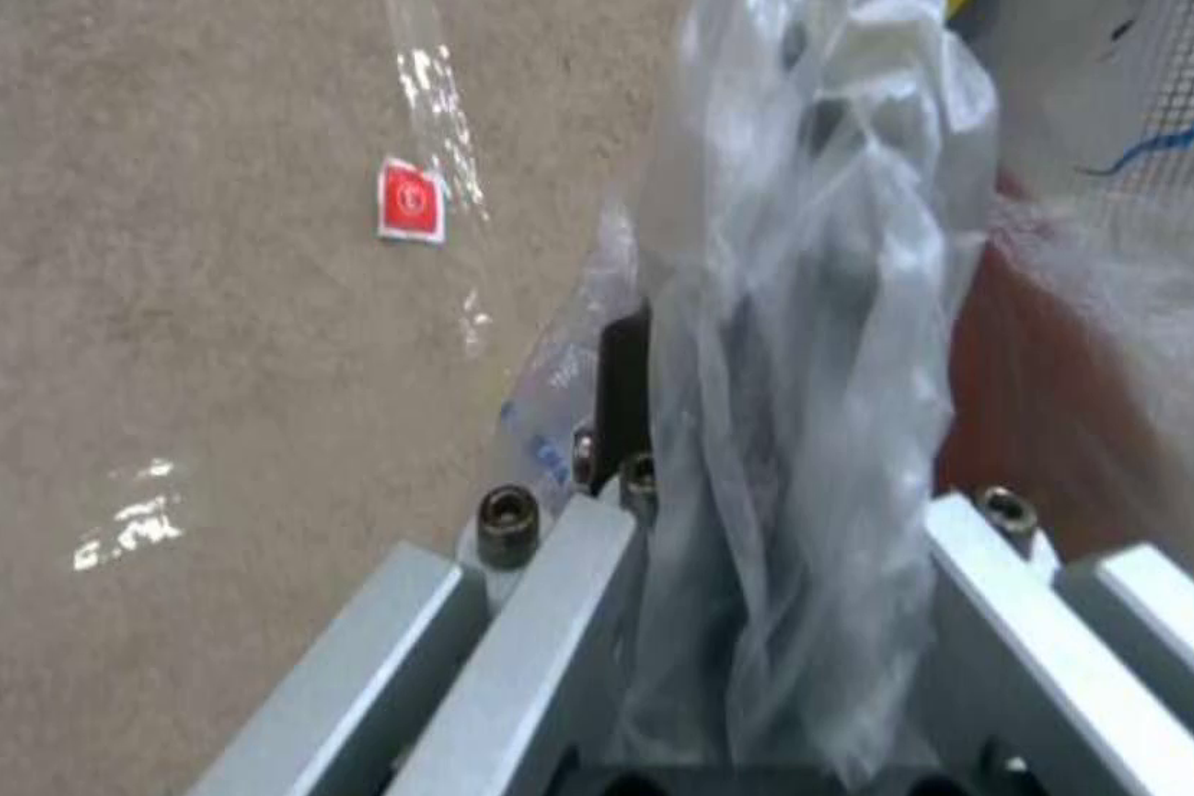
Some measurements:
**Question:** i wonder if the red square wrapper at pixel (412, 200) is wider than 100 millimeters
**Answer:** No.

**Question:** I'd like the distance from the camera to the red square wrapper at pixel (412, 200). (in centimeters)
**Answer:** 52.4

